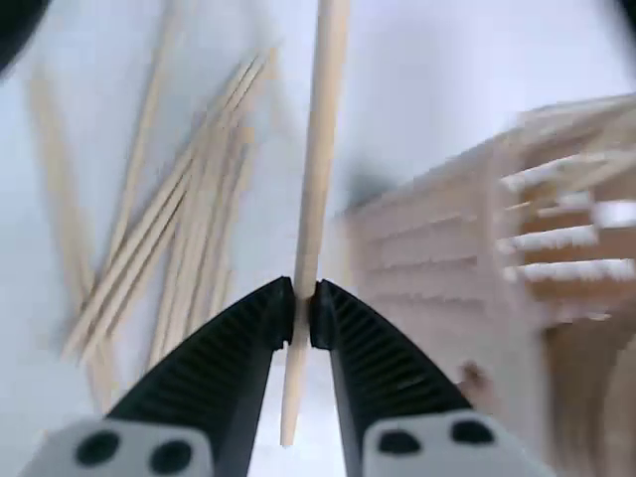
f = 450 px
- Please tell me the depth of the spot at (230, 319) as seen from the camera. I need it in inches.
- 5 inches
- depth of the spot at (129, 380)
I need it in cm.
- 24 centimetres
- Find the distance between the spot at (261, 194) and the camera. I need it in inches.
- 11 inches
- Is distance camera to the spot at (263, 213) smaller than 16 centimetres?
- no
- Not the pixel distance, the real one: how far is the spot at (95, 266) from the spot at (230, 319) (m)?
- 0.16 metres
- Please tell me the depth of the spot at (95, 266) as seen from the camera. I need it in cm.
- 24 centimetres
